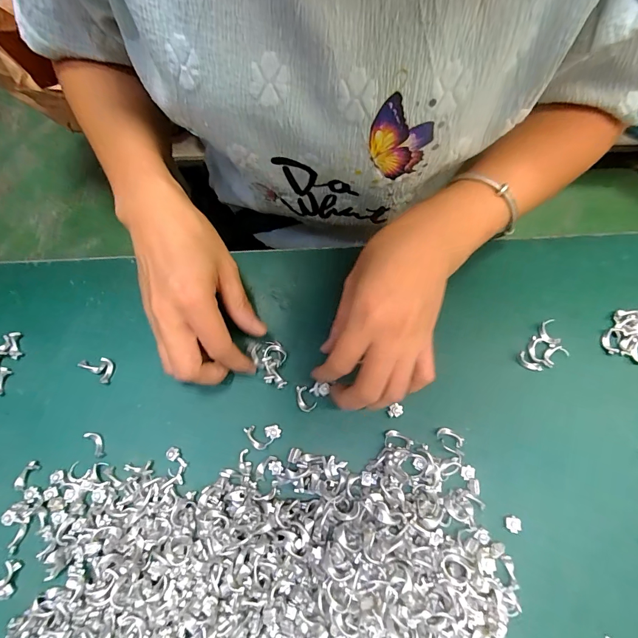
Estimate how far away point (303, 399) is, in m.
0.262
